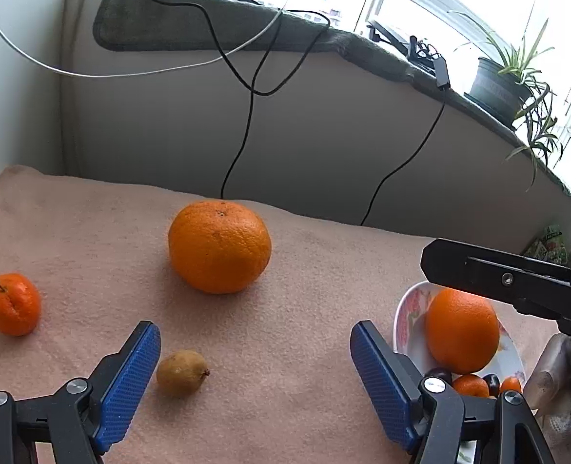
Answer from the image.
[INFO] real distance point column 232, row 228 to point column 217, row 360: 8.5 centimeters.
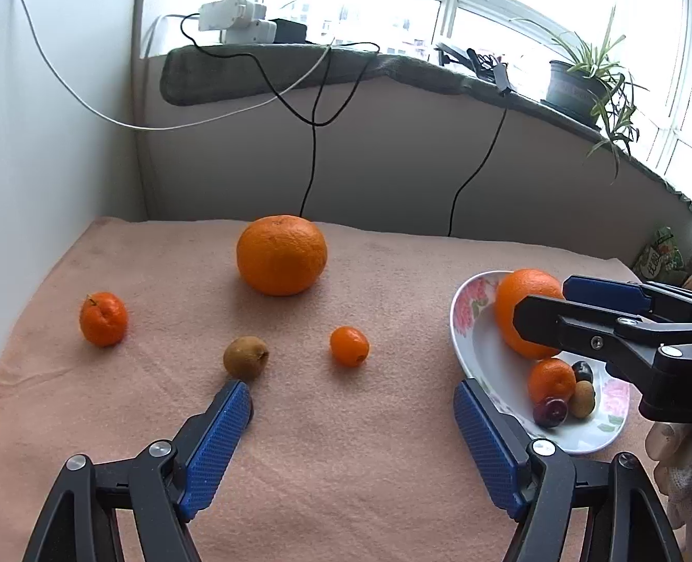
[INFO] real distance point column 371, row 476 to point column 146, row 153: 49.4 centimeters.
